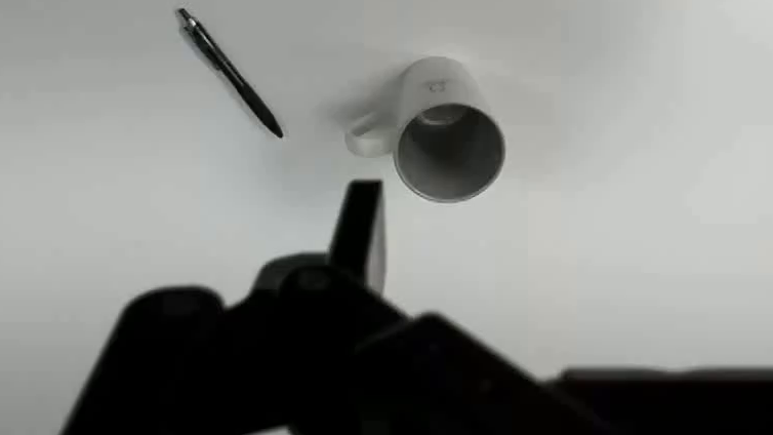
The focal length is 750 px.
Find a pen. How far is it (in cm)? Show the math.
Position in the image: (231, 73)
Endpoints: (177, 11), (283, 135)
Apparent size = √((283 − 177)² + (135 − 11)²) = 163 px
True size ≈ 13.9 cm
Depth = focal length × true size / apparent size = 750 × 13.9 / 163 = 64.0 cm
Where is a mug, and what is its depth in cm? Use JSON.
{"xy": [441, 91], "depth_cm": 56.8}
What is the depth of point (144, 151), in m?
0.676
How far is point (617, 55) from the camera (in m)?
0.682
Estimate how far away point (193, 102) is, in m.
0.662
